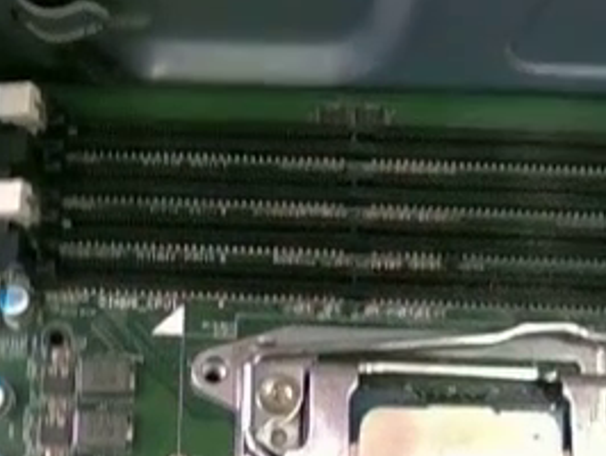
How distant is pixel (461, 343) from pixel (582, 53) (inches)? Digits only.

2.5

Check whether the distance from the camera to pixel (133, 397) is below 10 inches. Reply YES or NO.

YES

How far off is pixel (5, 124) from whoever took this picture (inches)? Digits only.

7.6

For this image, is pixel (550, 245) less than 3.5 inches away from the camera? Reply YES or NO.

NO

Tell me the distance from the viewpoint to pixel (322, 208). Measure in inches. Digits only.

7.7

